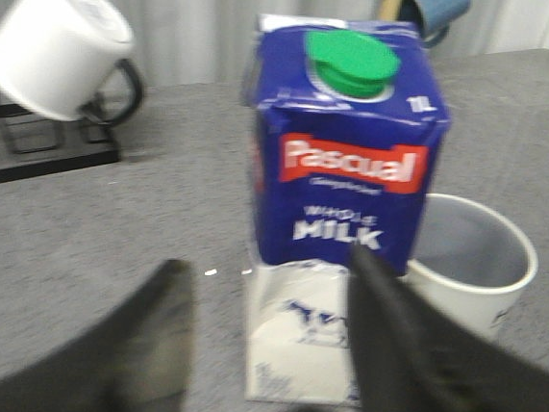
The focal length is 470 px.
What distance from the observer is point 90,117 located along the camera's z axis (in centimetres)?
40.6

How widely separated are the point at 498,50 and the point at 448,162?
1.476 ft

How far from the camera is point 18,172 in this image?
42.3cm

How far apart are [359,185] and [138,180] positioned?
0.989 feet

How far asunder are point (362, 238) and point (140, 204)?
263mm

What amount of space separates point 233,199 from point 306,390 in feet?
0.654

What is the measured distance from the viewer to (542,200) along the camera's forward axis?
47.9cm

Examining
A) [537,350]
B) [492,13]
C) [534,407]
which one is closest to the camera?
[534,407]

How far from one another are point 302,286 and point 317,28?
0.116 metres

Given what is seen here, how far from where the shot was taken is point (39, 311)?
0.319m

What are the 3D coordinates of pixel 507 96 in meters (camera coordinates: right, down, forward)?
(0.336, -0.158, 0.683)

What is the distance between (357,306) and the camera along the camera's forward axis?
11.2 cm

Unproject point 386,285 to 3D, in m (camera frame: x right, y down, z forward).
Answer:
(0.023, 0.017, 0.101)

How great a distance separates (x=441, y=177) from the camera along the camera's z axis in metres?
0.496

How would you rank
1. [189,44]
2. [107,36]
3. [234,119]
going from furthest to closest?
[189,44] > [234,119] > [107,36]

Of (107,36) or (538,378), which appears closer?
(538,378)

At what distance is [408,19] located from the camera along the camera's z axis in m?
0.543

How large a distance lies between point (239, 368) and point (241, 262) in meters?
0.091

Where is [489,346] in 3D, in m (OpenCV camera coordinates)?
(0.035, 0.022, 0.078)

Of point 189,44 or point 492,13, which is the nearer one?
point 189,44

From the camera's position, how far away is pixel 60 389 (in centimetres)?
6.8

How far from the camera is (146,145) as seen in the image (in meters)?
0.491

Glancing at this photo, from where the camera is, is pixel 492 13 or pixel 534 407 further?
pixel 492 13
